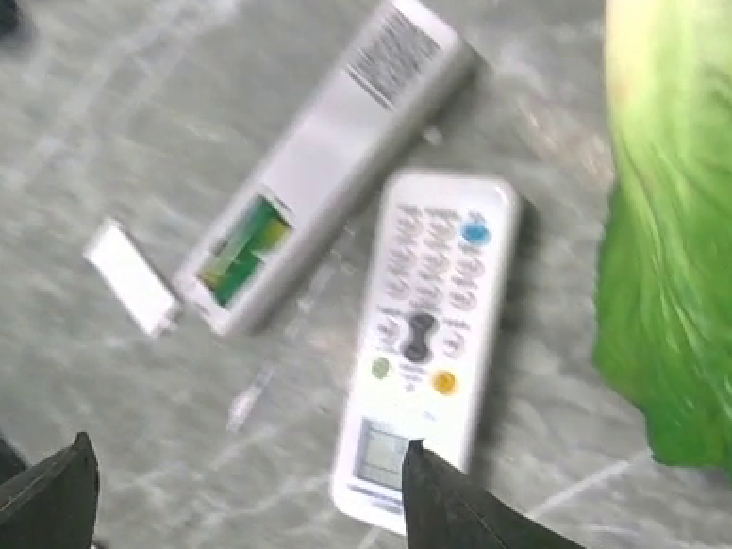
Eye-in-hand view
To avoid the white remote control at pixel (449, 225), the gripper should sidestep left.
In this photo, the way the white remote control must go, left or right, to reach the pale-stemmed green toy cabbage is right.
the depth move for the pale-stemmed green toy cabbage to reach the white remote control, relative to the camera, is farther
